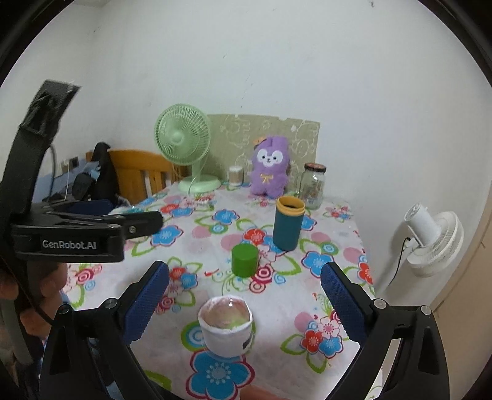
Query: Let me check the distance from the green desk fan at (181,132) to the purple plush at (270,158). Measure in centimeters. Digits only.
Result: 31.4
Query: Determine the physical width of the purple plush. Measure in centimeters. Digits only.
Result: 12.0
